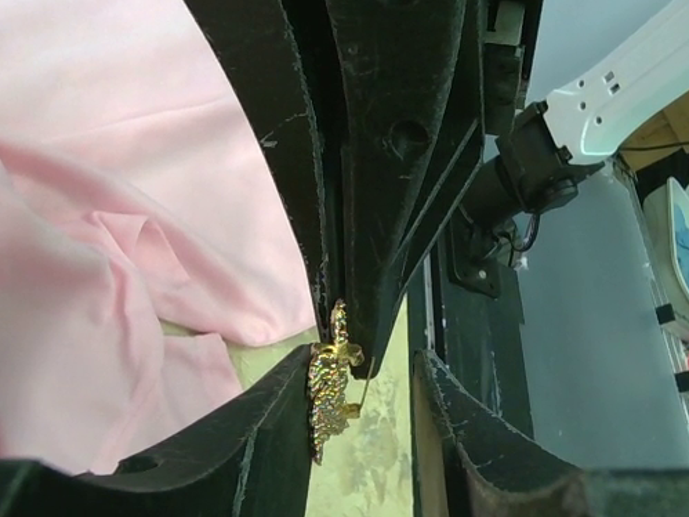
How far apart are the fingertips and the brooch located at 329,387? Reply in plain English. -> Estimated at 1.5 cm.
